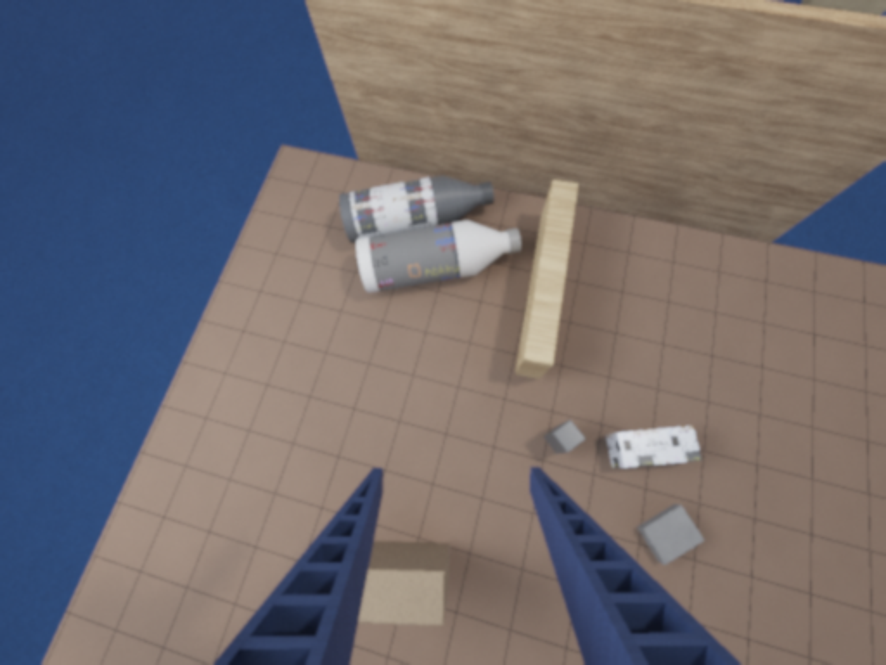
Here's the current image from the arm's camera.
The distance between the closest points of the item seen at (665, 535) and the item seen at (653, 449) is 44 mm.
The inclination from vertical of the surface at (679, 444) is 90°.
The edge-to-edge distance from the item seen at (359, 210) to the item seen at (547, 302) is 67 mm.
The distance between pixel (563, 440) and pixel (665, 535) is 149 mm.
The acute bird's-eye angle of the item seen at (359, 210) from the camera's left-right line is 10°.
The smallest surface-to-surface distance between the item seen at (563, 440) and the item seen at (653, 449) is 40 mm.
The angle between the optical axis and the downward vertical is 18°.
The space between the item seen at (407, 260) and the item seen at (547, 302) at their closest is 22 mm.
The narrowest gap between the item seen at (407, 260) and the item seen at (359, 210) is 7 mm.
